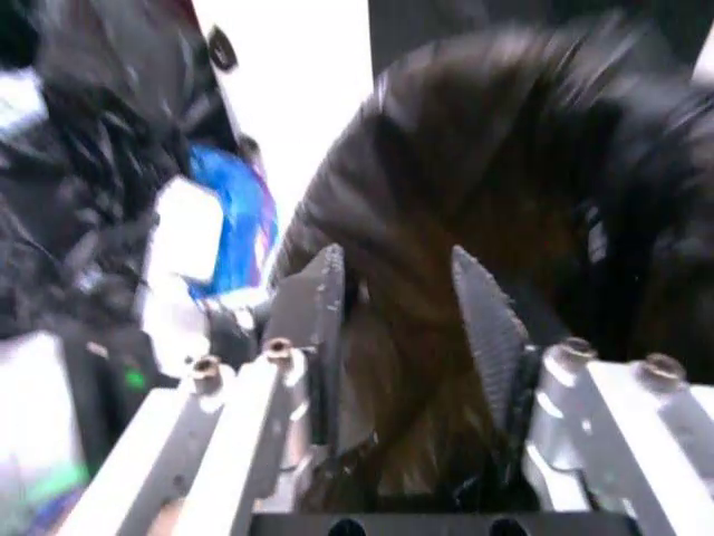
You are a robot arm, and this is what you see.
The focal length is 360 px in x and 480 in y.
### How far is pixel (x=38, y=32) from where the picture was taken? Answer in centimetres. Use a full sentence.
From the lens, pixel (x=38, y=32) is about 44.6 cm away.

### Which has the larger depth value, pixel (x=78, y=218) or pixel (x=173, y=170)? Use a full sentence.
When pixel (x=78, y=218) and pixel (x=173, y=170) are compared by camera distance, the farther is pixel (x=173, y=170).

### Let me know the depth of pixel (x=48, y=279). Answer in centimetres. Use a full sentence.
In camera coordinates, pixel (x=48, y=279) has a depth of 47.1 cm.

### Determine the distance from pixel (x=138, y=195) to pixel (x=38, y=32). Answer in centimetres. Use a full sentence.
The segment joining pixel (x=138, y=195) and pixel (x=38, y=32) has a length of 17.8 cm.

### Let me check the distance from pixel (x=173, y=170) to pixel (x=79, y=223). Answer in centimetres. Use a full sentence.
In the real scene, pixel (x=173, y=170) and pixel (x=79, y=223) are separated by 13.6 cm, point to point.

